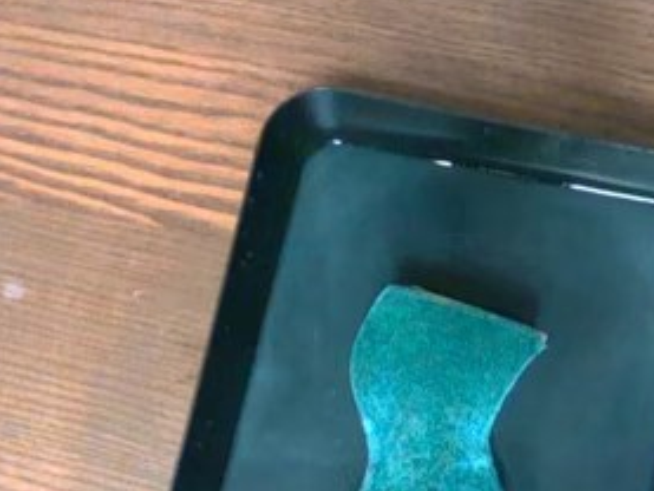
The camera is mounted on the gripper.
**Question:** Please report the distance between the lens and the green sponge at (433, 454). Measure in centimetres. Tell me briefly.
**Answer:** 27.7 cm.

**Question:** what's the real distance the surface at (586, 116) to the green sponge at (433, 454)
Measure in centimetres. Tell me briefly.
**Answer:** Somewhere around 16.0 cm.

**Question:** Where along the depth axis is the surface at (116, 112), counting from the camera, in centimetres? Tell me briefly.
**Answer:** Close to 36.4 cm.

**Question:** How far away from the viewer does the surface at (185, 485) sit, in centimetres? Answer in a sentence.
**Answer:** I'd say 29.2 cm.

